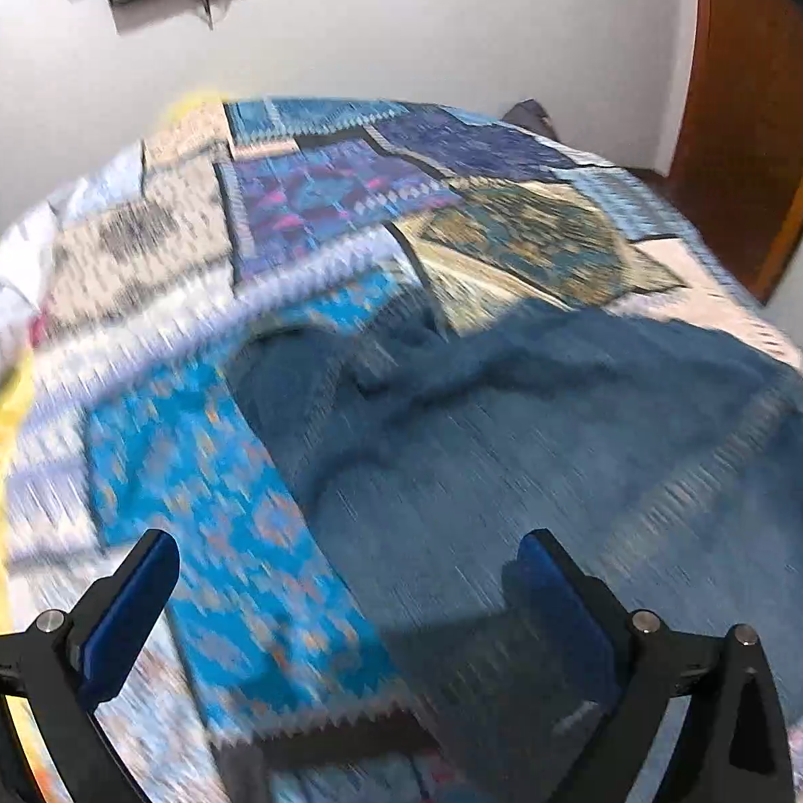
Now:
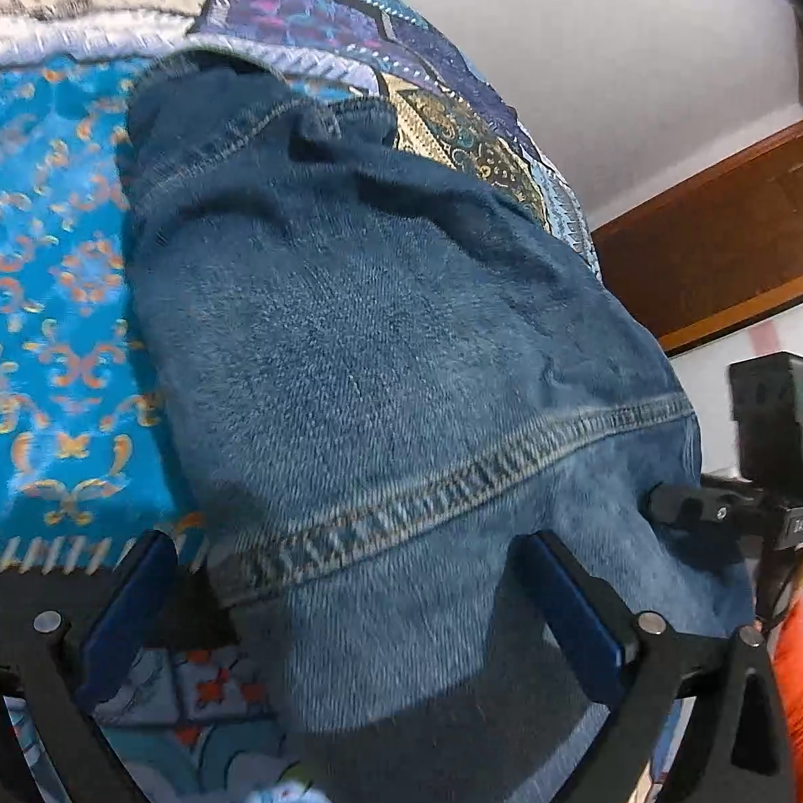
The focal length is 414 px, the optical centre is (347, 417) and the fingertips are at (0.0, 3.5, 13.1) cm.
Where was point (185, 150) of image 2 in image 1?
[295, 431]
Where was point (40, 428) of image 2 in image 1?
[288, 637]
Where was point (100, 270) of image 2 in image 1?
[286, 518]
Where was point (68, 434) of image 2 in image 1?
[310, 636]
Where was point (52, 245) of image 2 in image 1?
[241, 512]
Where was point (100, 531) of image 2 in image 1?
[353, 694]
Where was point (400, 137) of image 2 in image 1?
[439, 291]
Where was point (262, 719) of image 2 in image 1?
[475, 789]
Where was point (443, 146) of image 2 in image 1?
[481, 259]
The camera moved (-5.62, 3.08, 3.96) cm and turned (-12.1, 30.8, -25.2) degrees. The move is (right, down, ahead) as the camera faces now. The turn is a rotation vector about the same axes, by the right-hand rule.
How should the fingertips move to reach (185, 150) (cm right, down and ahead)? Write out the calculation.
Same point in image 1: (295, 431)
Lens distortion: too large to triangulate
Depth ~ 12.7 cm
Right of the camera ~ -6.2 cm
Down from the camera ~ -10.3 cm
Offset = (right, down, depth) - fingertips = (-6.2, -10.3, 12.7) - (0.0, 3.5, 13.1) = (-6.2, -13.8, -0.4) cm
Between the fingers? no
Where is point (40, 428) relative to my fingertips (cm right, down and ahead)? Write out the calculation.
Same point in image 1: (288, 637)
Lens distortion: too large to triangulate
Depth ~ 12.5 cm
Right of the camera ~ -11.6 cm
Down from the camera ~ 0.4 cm
Offset = (right, down, depth) - fingertips = (-11.6, 0.4, 12.5) - (0.0, 3.5, 13.1) = (-11.6, -3.1, -0.6) cm
Between the fingers? no
